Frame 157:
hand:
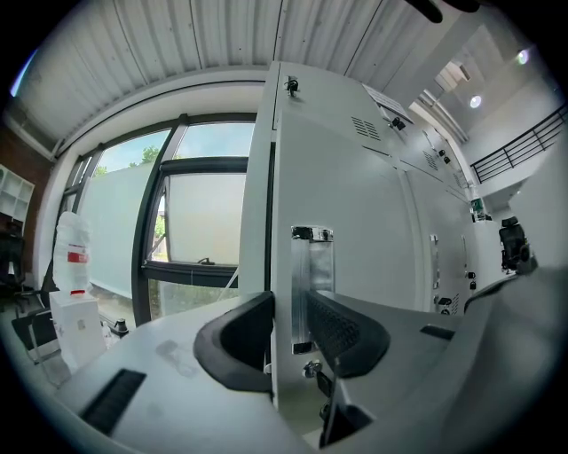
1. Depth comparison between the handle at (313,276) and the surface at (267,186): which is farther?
surface at (267,186)
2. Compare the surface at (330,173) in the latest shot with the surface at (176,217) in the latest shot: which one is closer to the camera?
surface at (330,173) in the latest shot
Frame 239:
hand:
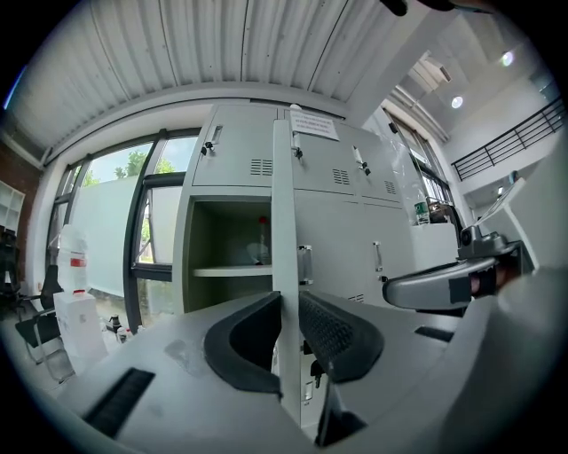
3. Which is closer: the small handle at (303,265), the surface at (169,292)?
small handle at (303,265)
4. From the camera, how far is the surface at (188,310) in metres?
0.280
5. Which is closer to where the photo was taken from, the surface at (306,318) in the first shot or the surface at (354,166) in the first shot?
surface at (306,318) in the first shot
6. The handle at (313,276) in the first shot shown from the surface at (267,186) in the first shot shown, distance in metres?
0.119
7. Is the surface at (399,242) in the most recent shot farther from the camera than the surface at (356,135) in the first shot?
Yep.
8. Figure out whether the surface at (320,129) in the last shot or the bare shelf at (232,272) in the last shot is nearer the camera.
bare shelf at (232,272) in the last shot
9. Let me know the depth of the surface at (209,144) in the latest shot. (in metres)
0.349
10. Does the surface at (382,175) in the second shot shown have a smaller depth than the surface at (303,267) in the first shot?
Nope.
